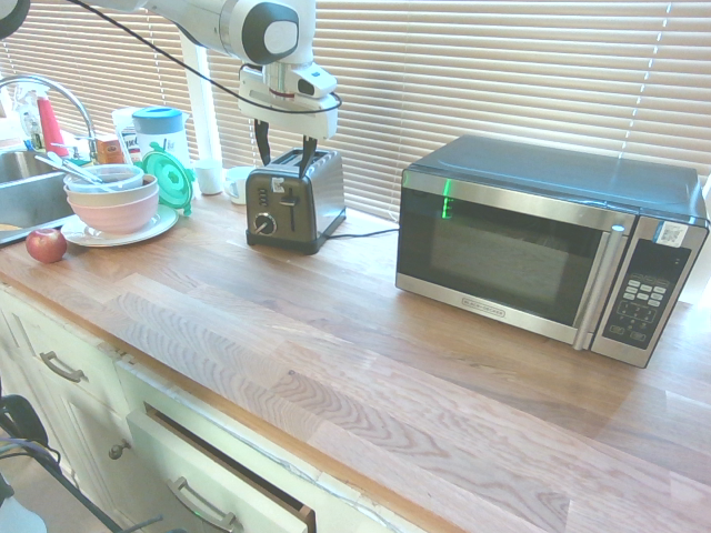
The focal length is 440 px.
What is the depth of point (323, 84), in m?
0.733
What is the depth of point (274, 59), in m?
0.668
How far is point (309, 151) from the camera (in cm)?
83.1
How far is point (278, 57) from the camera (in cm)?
66.7
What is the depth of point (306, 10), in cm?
68.2
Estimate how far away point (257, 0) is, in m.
0.610
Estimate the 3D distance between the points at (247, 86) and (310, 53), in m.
0.145
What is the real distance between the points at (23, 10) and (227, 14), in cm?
32.6
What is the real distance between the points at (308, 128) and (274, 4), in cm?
21.2
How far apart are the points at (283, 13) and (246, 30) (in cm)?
6.2
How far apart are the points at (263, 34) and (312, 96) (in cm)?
14.1
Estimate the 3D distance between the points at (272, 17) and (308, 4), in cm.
9.2
